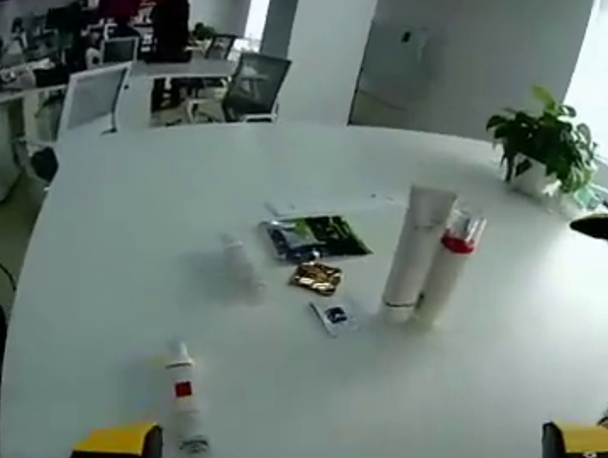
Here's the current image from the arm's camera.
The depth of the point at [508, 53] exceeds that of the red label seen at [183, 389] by 200.0 cm.
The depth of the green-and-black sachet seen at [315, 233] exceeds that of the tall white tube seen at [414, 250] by 21.8 cm.
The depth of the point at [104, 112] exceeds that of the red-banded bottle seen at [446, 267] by 122.9 cm.
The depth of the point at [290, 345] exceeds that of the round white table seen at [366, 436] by 9.4 cm.
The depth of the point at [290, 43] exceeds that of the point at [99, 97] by 115.6 cm.
